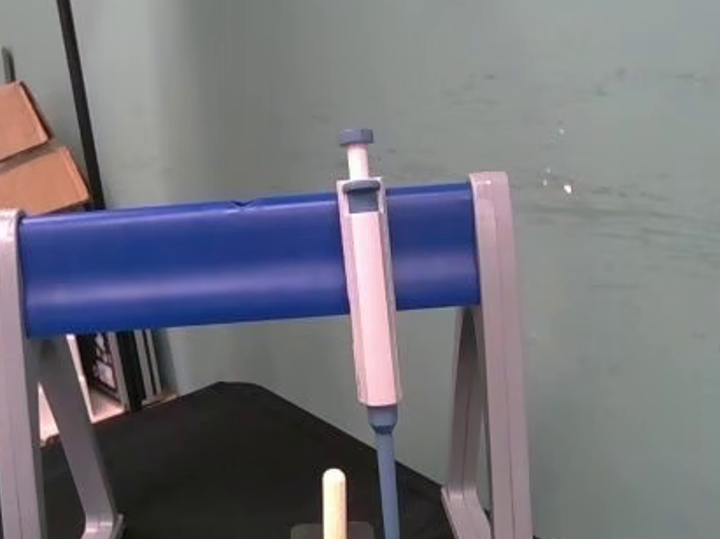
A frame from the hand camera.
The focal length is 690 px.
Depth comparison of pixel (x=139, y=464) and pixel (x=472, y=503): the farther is pixel (x=139, y=464).
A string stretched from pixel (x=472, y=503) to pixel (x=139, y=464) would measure 0.305 metres.
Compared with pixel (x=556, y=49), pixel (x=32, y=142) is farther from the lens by 0.855 metres.
